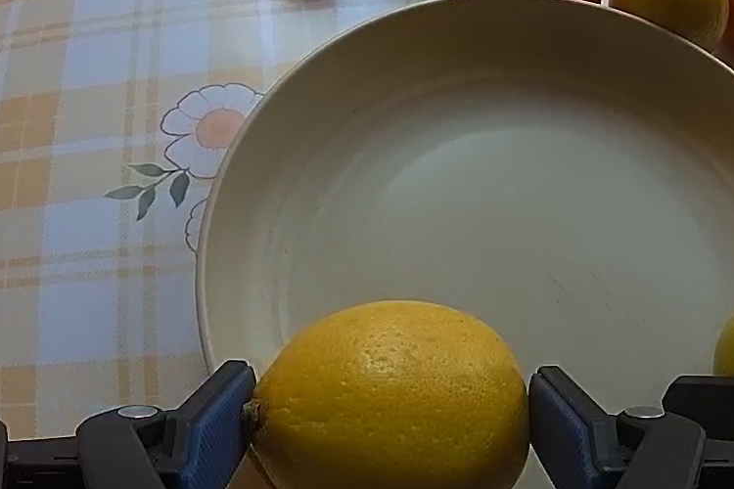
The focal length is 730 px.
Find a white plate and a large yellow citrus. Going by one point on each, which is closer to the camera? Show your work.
White plate: pixel (551, 168), depth ≈ 23.7 cm
Large yellow citrus: pixel (393, 411), depth ≈ 12.9 cm
Comparison: 12.9 < 23.7
Closer: large yellow citrus
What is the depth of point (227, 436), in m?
0.123
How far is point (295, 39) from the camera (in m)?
0.266
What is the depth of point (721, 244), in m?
0.225
